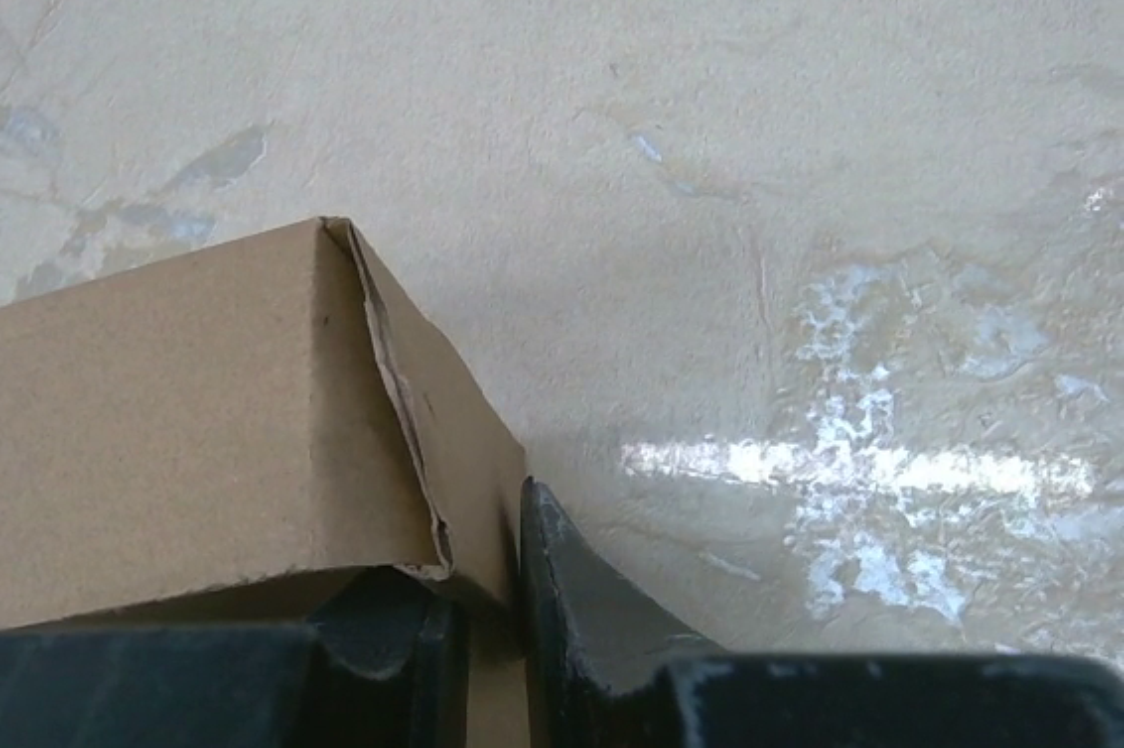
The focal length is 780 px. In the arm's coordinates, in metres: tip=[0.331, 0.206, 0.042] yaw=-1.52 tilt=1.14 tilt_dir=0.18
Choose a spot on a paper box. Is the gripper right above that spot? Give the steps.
Paper box: at (243, 413)
Where the gripper would land: (496, 500)
Error right in the picture ≈ -0.012 m
Error up in the picture ≈ 0.003 m
Picture right, in the arm's axes = (cos(yaw), sin(yaw)) = (cos(-1.52), sin(-1.52)) = (0.051, -0.999)
Picture up, in the arm's axes = (-sin(yaw), cos(yaw)) = (0.999, 0.051)
Move = error right * picture right + error up * picture up = -0.012 * (0.051, -0.999) + 0.003 * (0.999, 0.051) = (0.002, 0.012) m
New position = tip + move = (0.331, 0.206) + (0.002, 0.012) = (0.333, 0.218) m
Distance to move = sqrt(0.002^2 + 0.012^2) = 0.012 m
Lined up (within 0.02 m)? 0.012 < 0.02, so yes
